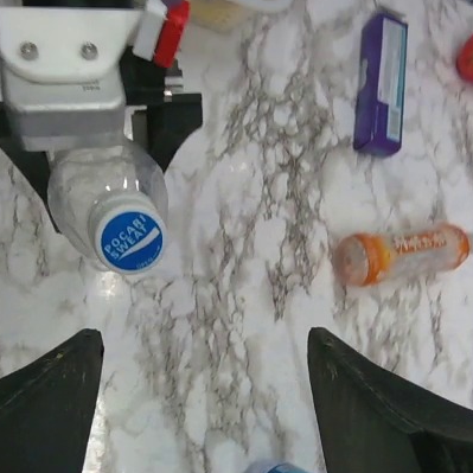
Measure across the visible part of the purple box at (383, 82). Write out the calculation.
Actual size ≈ 5.7 cm
Endpoints: (360, 81), (404, 84)
Apparent size = sqrt((404 - 360)^2 + (84 - 81)^2) = 44 px
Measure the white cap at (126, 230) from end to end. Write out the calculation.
Actual size ≈ 3.2 cm
Endpoints: (109, 196), (146, 269)
Apparent size = sqrt((146 - 109)^2 + (269 - 196)^2) = 82 px
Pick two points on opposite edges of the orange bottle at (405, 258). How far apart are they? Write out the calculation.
Actual size ≈ 5.3 cm
Endpoints: (403, 234), (408, 276)
Apparent size = sqrt((408 - 403)^2 + (276 - 234)^2) = 42 px
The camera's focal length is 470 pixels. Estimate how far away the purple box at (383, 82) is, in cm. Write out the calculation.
Distance = focal length * actual size / apparent size = 470 * 5.7 / 44 = 60.9 cm
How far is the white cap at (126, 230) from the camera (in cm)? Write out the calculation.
Distance = focal length * actual size / apparent size = 470 * 3.2 / 82 = 18.3 cm
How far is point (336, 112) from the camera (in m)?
0.619
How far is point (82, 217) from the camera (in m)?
0.206
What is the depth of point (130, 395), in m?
0.481
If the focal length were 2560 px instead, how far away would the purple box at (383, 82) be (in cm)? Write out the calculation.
Distance = focal length * actual size / apparent size = 2560 * 5.7 / 44 = 331.6 cm
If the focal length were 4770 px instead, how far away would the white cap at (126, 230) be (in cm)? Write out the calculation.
Distance = focal length * actual size / apparent size = 4770 * 3.2 / 82 = 186.1 cm
